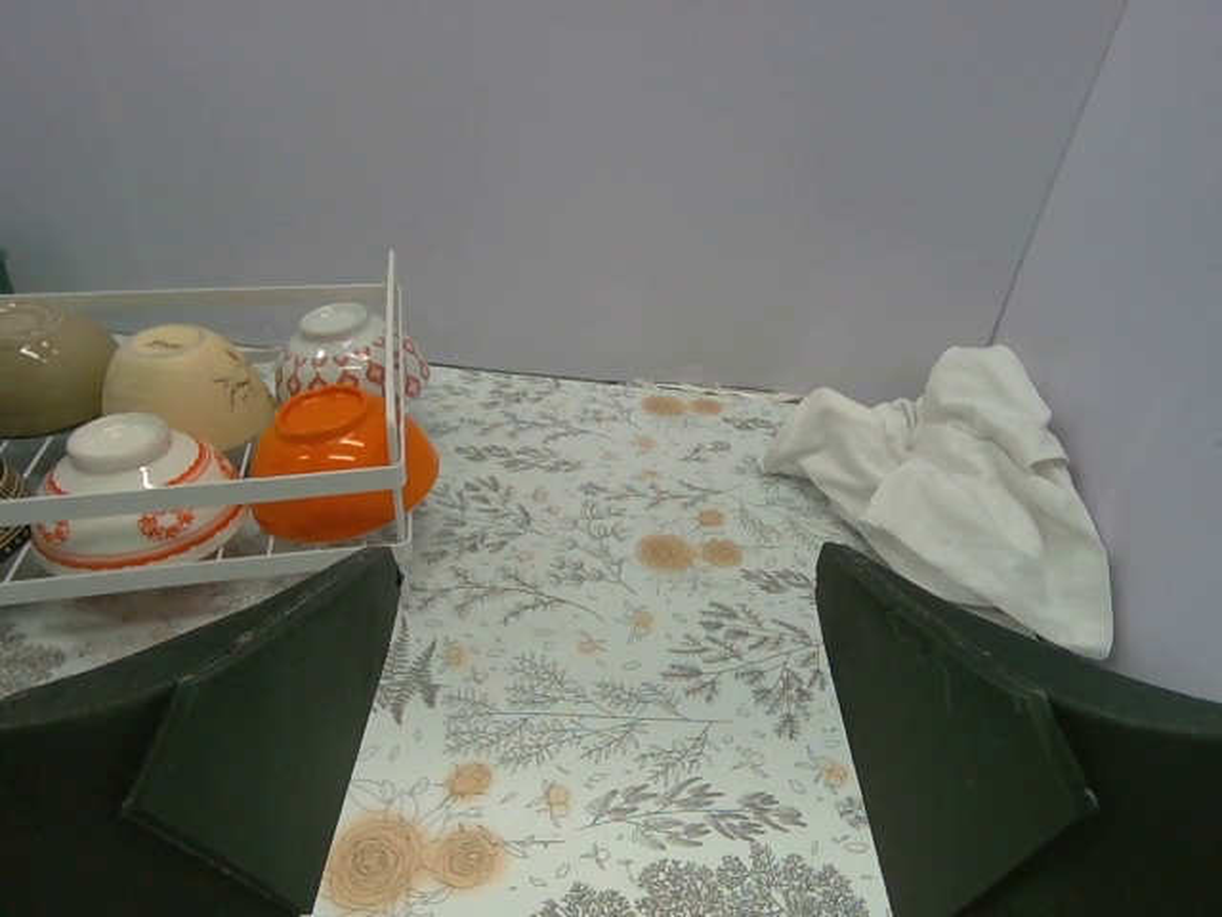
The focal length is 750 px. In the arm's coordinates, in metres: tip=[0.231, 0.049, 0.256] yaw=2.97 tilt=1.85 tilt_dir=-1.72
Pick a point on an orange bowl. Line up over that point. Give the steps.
Orange bowl: at (329, 428)
Going straight down, the gripper lands: below the image
Offset right in the image ≈ -0.155 m
Offset up in the image ≈ 0.254 m
Image right, in the arm's axes = (cos(yaw), sin(yaw)) = (cos(2.97), sin(2.97)) = (-0.985, 0.171)
Image up, in the arm's axes = (-sin(yaw), cos(yaw)) = (-0.171, -0.985)
Move = offset right × image right + offset up × image up = -0.155 × (-0.985, 0.171) + 0.254 × (-0.171, -0.985) = (0.109, -0.277) m
New position = tip + move = (0.231, 0.049) + (0.109, -0.277) = (0.340, -0.228) m
Length of the move = √(0.109² + (-0.277)²) = 0.298 m
Lined up already (within 0.02 m)? 0.298 ≥ 0.02, so no
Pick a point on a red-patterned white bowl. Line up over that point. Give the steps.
Red-patterned white bowl: at (121, 453)
Going straight down, the gripper lands: below the image
Offset right in the image ≈ -0.258 m
Offset up in the image ≈ 0.222 m
Image right, in the arm's axes = (cos(yaw), sin(yaw)) = (cos(2.97), sin(2.97)) = (-0.985, 0.171)
Image up, in the arm's axes = (-sin(yaw), cos(yaw)) = (-0.171, -0.985)
Move = offset right × image right + offset up × image up = -0.258 × (-0.985, 0.171) + 0.222 × (-0.171, -0.985) = (0.216, -0.263) m
New position = tip + move = (0.231, 0.049) + (0.216, -0.263) = (0.447, -0.214) m
Length of the move = √(0.216² + (-0.263)²) = 0.340 m
Lined up already (within 0.02 m)? 0.340 ≥ 0.02, so no
